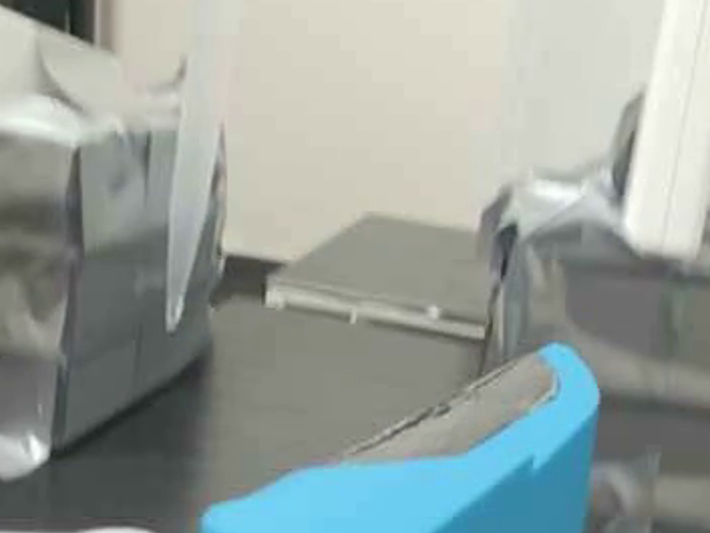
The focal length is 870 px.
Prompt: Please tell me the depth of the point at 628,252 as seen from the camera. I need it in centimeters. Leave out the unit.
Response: 22.1

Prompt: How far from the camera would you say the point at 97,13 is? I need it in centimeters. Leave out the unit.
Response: 132.8

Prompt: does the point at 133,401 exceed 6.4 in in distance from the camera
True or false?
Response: True

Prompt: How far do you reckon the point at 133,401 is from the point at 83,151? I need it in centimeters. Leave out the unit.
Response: 11.2

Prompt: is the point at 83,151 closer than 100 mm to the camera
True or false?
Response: False

